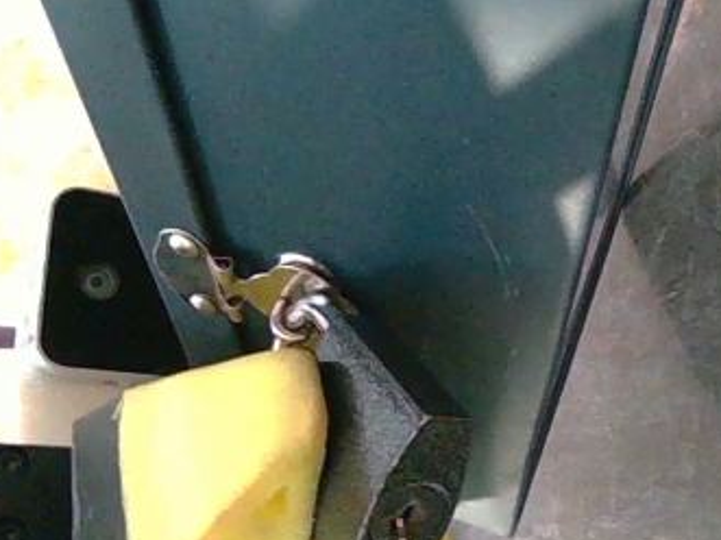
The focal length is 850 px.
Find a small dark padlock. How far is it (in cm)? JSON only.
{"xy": [401, 436], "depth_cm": 10.6}
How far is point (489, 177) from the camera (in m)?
0.101
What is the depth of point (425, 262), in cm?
11.9
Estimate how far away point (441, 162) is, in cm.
10.3
